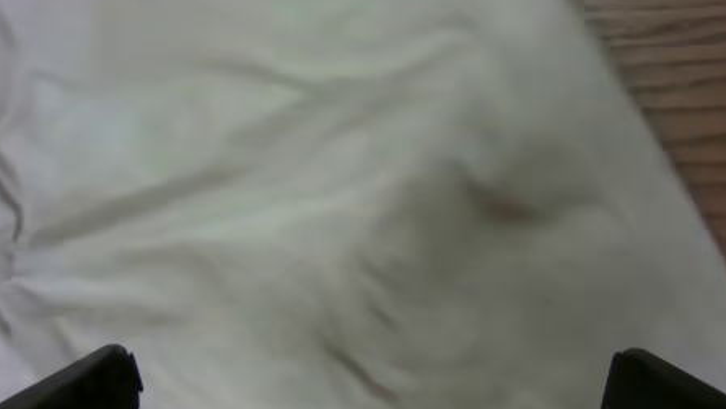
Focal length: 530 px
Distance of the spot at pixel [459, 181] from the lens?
0.222m

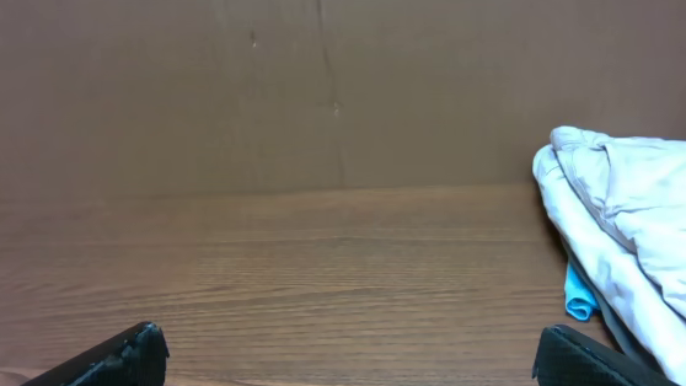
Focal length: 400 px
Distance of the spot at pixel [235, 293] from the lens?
0.426m

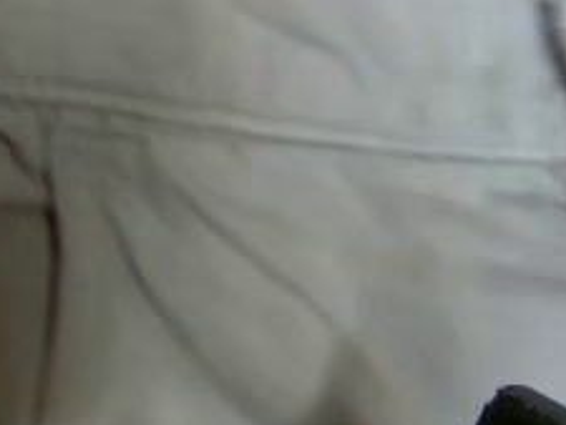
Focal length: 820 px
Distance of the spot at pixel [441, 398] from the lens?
0.166m

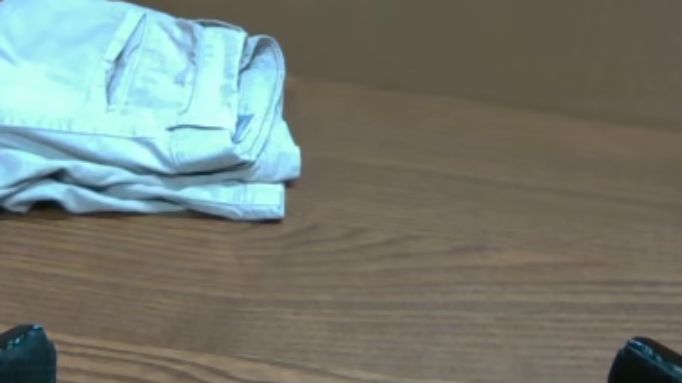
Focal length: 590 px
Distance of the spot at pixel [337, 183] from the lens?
0.449m

